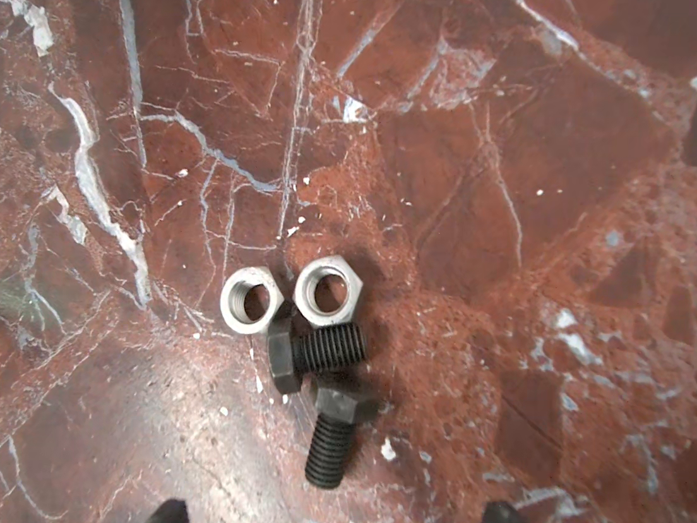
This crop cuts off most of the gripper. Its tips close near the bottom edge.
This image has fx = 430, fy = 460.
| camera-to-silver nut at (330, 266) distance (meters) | 0.155 |
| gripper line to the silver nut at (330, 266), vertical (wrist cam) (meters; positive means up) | 0.020 |
